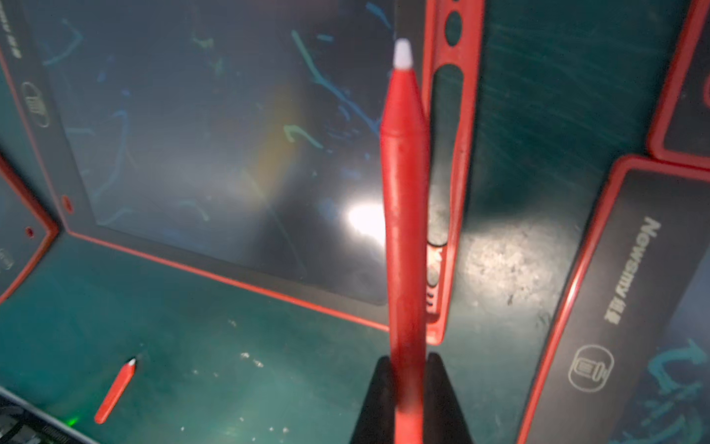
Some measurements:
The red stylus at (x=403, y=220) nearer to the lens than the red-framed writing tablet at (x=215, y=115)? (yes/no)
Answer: Yes
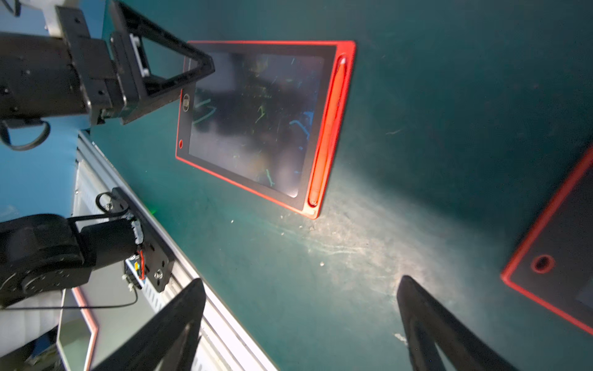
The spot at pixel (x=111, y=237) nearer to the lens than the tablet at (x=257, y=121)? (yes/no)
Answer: No
